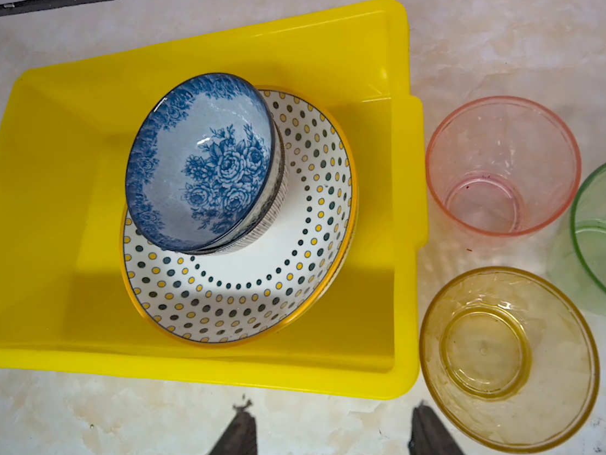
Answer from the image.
Q1. If we cropped this photo down to only its left half, would the part of the yellow plastic bin located at 60,321 still be in it?
A1. yes

Q2. Is a rightward sweep from the image centre the one that risks meeting the blue floral bowl located at 206,158?
A2. no

